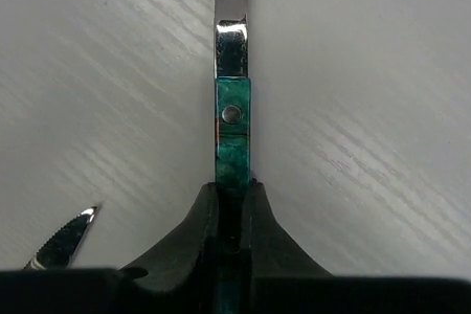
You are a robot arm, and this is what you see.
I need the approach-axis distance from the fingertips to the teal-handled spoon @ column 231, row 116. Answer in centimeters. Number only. 1.3
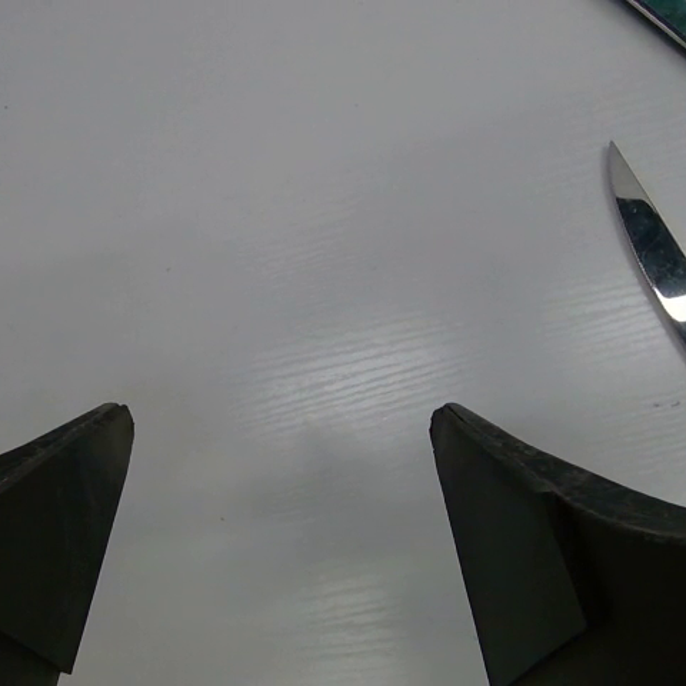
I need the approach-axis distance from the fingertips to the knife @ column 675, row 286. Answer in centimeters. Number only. 8.2
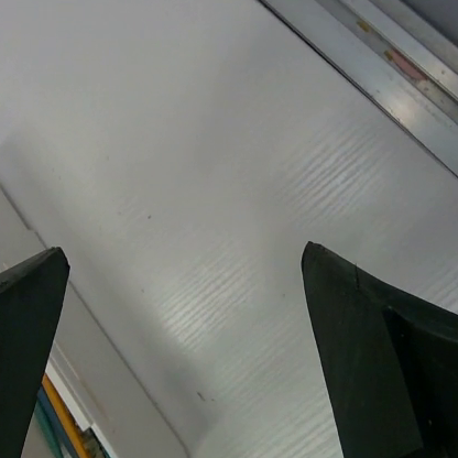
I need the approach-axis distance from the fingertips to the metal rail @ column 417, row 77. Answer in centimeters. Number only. 11.9
